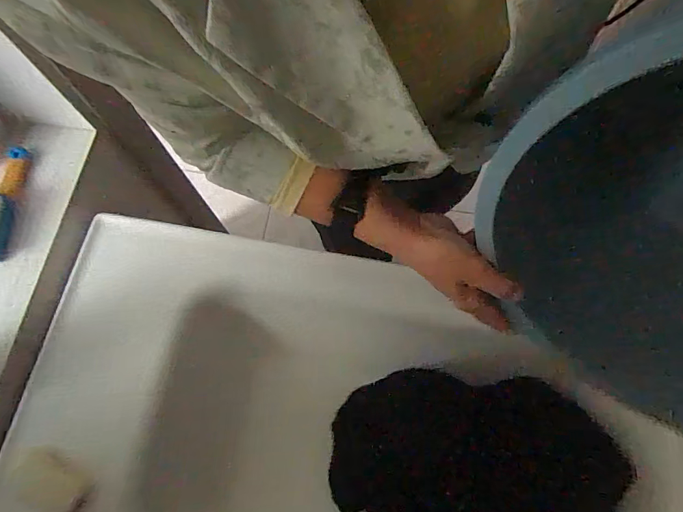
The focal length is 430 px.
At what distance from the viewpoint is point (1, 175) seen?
563 mm

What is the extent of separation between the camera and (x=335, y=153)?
0.297m

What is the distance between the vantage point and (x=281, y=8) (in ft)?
0.667

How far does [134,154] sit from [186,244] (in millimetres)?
193

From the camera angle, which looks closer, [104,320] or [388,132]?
[388,132]

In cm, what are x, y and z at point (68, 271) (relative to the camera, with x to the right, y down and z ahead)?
(-34.7, 2.0, 54.6)

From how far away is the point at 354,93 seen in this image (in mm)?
244

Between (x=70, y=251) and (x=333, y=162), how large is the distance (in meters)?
0.427

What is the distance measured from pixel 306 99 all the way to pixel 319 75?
0.057ft

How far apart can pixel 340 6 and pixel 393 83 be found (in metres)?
0.049

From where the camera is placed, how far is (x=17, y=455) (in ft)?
1.514

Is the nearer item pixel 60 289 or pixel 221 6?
pixel 221 6

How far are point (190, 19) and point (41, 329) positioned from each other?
48.3cm

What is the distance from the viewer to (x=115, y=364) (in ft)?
1.759

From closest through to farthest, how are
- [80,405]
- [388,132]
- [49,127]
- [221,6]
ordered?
[221,6] → [388,132] → [80,405] → [49,127]

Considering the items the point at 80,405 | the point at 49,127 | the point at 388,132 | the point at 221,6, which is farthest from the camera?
the point at 49,127

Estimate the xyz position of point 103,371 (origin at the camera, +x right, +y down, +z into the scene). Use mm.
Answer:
(-293, 141, 526)

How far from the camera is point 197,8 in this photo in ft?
0.641

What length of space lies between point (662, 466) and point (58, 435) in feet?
2.258

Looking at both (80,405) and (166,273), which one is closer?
(80,405)

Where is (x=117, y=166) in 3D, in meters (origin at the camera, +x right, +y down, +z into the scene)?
(-0.337, -0.135, 0.646)

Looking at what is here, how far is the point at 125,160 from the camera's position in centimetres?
66.6

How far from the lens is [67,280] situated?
0.542 m
